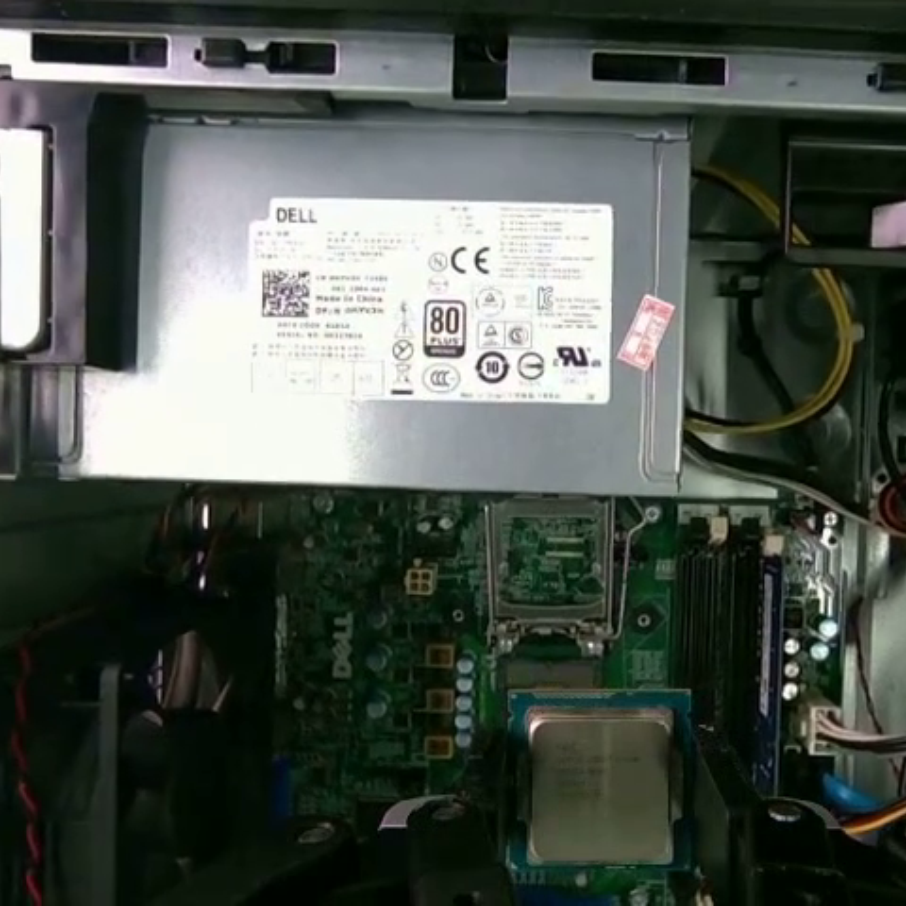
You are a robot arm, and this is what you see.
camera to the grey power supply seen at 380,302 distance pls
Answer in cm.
15.8 centimeters, roughly.
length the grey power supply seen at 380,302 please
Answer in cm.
It comes to about 11.5 centimeters.
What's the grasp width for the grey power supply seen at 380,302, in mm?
78 millimeters wide.
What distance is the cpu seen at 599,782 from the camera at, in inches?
The depth is 5.8 inches.
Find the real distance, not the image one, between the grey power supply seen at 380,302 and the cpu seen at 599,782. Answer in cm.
Close to 10.8 centimeters.
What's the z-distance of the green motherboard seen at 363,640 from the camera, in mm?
I'd say 299 millimeters.
